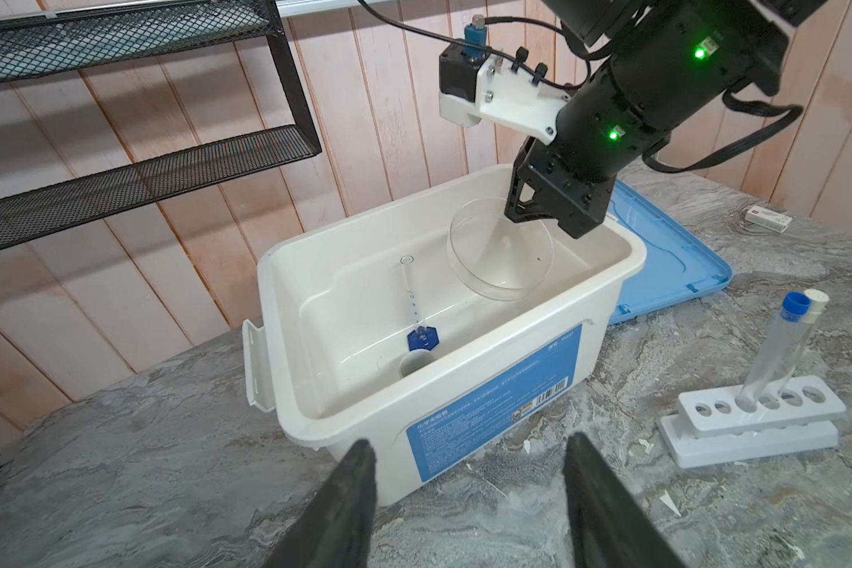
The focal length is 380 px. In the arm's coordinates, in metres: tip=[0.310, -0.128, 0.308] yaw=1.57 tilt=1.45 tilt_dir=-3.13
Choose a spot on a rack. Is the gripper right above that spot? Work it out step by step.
Rack: at (24, 47)
Going straight down, the gripper lands: below the picture
Gap right in the picture ≈ -0.289 m
Gap up in the picture ≈ 0.235 m
Picture right, in the arm's axes = (cos(yaw), sin(yaw)) = (cos(1.57), sin(1.57)) = (0.001, 1.000)
Picture up, in the arm's axes = (-sin(yaw), cos(yaw)) = (-1.000, 0.001)
Move = gap right × picture right + gap up × picture up = -0.289 × (0.001, 1.000) + 0.235 × (-1.000, 0.001) = (-0.235, -0.289) m
Target = tip + move = (0.310, -0.128) + (-0.235, -0.289) = (0.075, -0.417) m
Length of the move = √((-0.235)² + (-0.289)²) = 0.372 m
Lined up (within 0.02 m)? 0.372 ≥ 0.02, so no
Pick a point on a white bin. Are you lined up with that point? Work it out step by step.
White bin: at (474, 403)
Going straight down, the gripper lands: below the picture
Gap right in the picture ≈ -0.015 m
Gap up in the picture ≈ 0.148 m
Picture right, in the arm's axes = (cos(yaw), sin(yaw)) = (cos(1.57), sin(1.57)) = (0.001, 1.000)
Picture up, in the arm's axes = (-sin(yaw), cos(yaw)) = (-1.000, 0.001)
Move = gap right × picture right + gap up × picture up = -0.015 × (0.001, 1.000) + 0.148 × (-1.000, 0.001) = (-0.148, -0.015) m
Target = tip + move = (0.310, -0.128) + (-0.148, -0.015) = (0.162, -0.143) m
Length of the move = √((-0.148)² + (-0.015)²) = 0.149 m
Lined up (within 0.02 m)? 0.149 ≥ 0.02, so no
